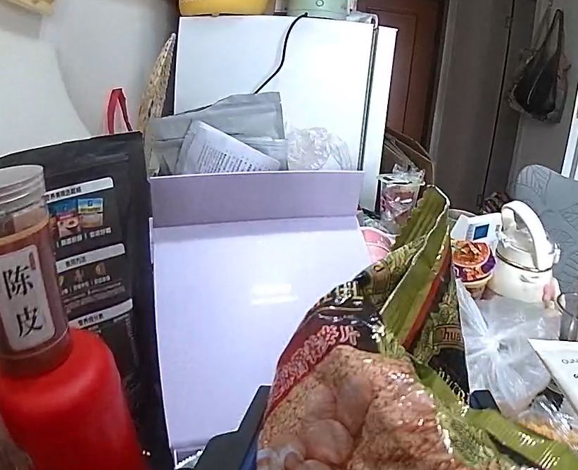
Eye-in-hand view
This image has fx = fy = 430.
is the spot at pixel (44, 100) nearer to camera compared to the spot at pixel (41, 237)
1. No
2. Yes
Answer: 1.
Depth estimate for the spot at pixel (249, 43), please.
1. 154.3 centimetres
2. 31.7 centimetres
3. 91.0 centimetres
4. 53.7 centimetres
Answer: 3.
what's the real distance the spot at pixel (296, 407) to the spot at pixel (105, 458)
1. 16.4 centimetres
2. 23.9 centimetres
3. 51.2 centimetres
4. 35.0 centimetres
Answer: 2.
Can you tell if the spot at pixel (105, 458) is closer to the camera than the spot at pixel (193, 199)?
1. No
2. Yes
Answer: 2.
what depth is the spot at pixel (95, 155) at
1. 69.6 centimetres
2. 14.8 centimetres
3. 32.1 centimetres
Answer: 3.
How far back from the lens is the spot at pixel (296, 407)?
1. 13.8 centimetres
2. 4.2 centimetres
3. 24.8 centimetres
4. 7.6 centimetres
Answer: 4.
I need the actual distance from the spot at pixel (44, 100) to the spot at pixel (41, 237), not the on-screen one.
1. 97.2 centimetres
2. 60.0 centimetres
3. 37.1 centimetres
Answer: 3.
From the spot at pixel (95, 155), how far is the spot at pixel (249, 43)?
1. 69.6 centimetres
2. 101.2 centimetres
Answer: 1.
